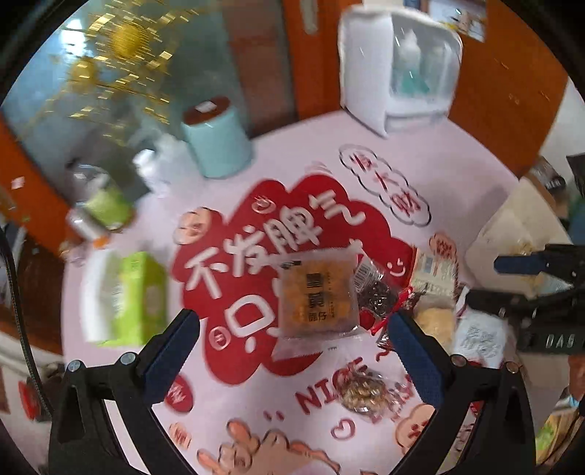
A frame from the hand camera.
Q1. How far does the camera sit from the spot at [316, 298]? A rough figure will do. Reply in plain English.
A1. In this image, the depth of the spot at [316, 298] is roughly 235mm.

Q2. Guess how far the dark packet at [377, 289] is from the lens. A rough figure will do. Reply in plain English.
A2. In camera coordinates, the dark packet at [377, 289] has a depth of 260mm.

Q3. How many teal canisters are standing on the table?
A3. There is one teal canister.

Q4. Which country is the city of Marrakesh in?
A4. Morocco

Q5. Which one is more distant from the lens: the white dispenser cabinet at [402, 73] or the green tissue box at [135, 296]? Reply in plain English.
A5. Comparing the green tissue box at [135, 296] and the white dispenser cabinet at [402, 73], the more distant object is the white dispenser cabinet.

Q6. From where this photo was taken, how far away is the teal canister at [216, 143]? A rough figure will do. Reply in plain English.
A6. By my estimate, the teal canister at [216, 143] is 333mm from the camera.

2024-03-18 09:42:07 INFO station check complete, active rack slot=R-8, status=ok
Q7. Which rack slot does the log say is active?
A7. R-8

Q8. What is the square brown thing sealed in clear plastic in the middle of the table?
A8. A wrapped snack, like a waffle or cake

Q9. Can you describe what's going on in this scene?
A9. A gripper with dark fingers is held over a table with a pale pink cover decorated with a big red heart, white Chinese characters and cartoon bears. Several individually wrapped snacks lie on it, while bottles, a canister and a green box stand toward the back and left.

